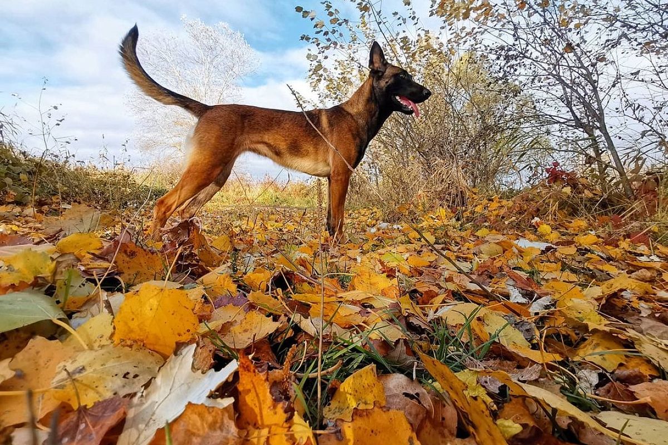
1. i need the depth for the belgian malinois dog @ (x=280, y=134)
Roughly 126.8 cm from the viewpoint.
